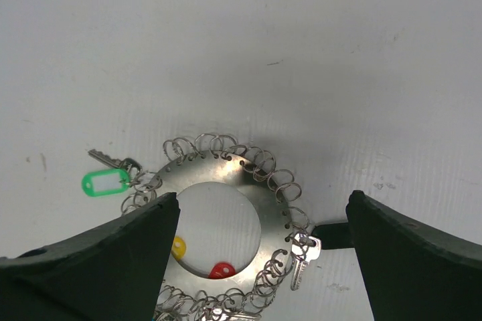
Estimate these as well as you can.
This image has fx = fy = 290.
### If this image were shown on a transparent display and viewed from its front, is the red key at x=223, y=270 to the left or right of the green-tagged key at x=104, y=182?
Right

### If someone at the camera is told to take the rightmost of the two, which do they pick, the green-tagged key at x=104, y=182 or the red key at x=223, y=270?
The red key

